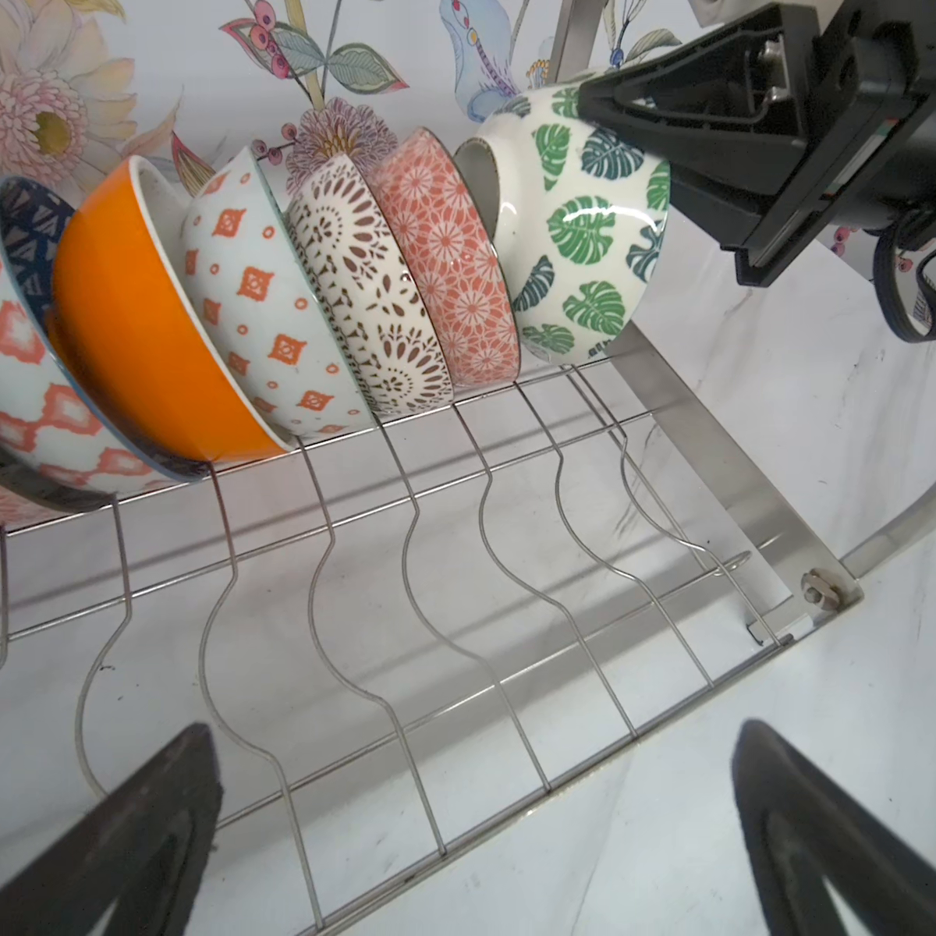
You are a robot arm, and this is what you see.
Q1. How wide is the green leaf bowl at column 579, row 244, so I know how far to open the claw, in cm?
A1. 6.7 centimeters

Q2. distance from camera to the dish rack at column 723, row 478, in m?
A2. 0.243 meters

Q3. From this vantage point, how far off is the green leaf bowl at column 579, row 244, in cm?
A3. 19.5 centimeters

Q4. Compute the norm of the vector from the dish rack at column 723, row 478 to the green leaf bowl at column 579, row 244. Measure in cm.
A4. 12.3 centimeters

